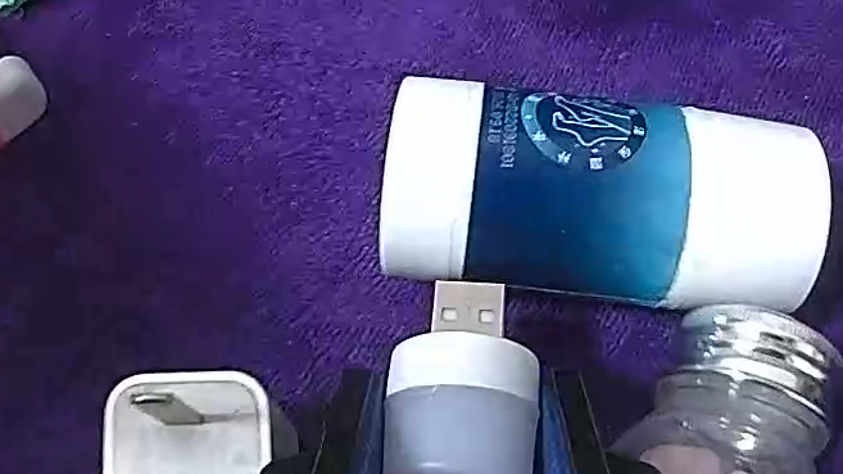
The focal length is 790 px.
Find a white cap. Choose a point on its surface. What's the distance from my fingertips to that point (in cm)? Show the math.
Where the fingertips would meet: at (469, 411), depth ≈ 12.9 cm
White cap: at (434, 127), depth ≈ 12.6 cm
Forward = object depth − fingertip depth = 12.6 − 12.9 = -0.3 cm
Right of the fingertips ≈ -0.6 cm
Down from the fingertips ≈ -4.7 cm
Total distance = √(forward² + right² + down²) = √((-0.3)² + (-0.6)² + (-4.7)²) = 4.7 cm
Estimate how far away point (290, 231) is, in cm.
15.4
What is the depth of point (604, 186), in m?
0.12
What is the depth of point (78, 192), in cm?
15.7
